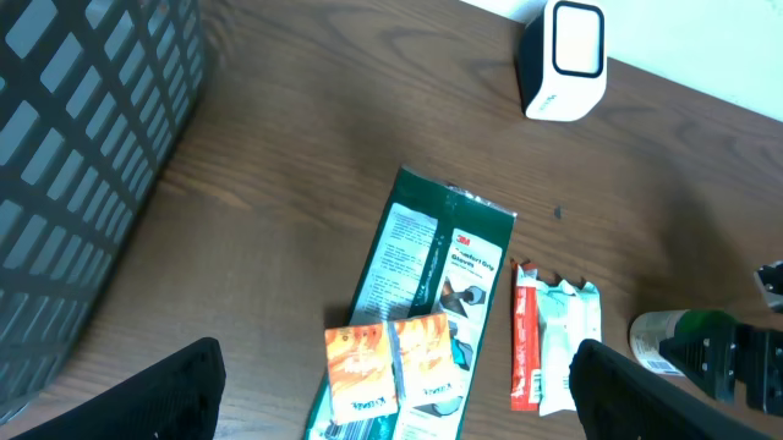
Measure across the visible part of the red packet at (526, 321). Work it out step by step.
Real size ≈ 14.6 cm
Endpoints: (526, 264), (526, 410)
Size in pixels = 410 − 264 = 146 px
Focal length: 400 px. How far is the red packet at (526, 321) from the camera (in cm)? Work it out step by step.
Distance = focal length × real size ÷ size in pixels = 400 × 14.6 ÷ 146 = 40.0 cm
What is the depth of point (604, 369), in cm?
8.1
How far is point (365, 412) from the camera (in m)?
0.325
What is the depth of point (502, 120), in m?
0.492
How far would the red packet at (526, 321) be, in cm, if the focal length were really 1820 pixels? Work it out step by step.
Distance = focal length × real size ÷ size in pixels = 1820 × 14.6 ÷ 146 = 182.0 cm
